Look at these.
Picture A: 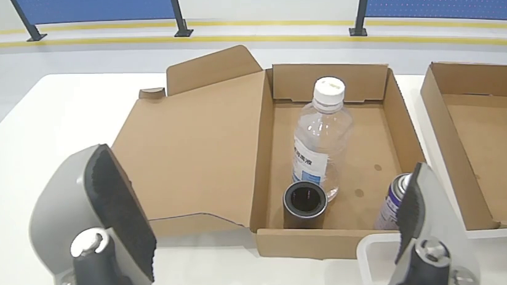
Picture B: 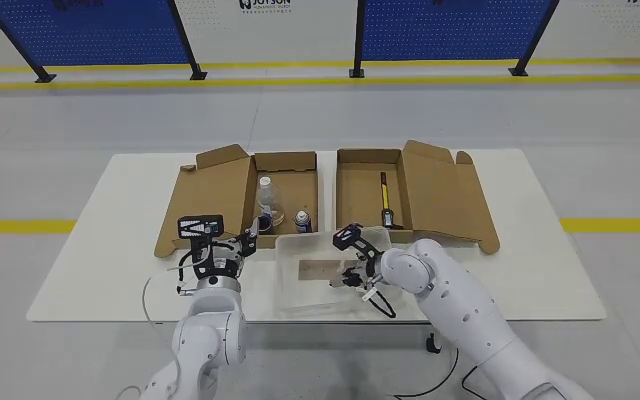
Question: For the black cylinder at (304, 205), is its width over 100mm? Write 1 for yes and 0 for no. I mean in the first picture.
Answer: 0

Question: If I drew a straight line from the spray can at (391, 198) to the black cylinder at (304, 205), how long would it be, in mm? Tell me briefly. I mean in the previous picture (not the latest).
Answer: Straight line: 97mm.

